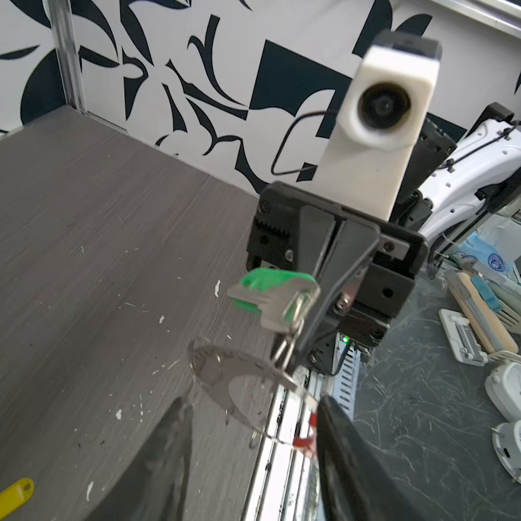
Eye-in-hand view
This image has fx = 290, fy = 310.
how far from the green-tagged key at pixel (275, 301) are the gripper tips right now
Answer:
It's 4.1 centimetres.
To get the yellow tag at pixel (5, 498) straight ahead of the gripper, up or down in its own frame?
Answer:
It's down in the gripper's frame.
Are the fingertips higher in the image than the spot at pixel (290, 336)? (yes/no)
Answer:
No.
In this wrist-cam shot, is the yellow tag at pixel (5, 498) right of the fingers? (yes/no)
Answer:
no
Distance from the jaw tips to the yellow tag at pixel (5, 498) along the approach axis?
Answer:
Roughly 10.8 centimetres ahead of the tips.
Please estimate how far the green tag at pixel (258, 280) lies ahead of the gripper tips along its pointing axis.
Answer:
About 5.1 centimetres along the axis.
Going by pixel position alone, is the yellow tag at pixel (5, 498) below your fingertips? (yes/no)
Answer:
Yes.
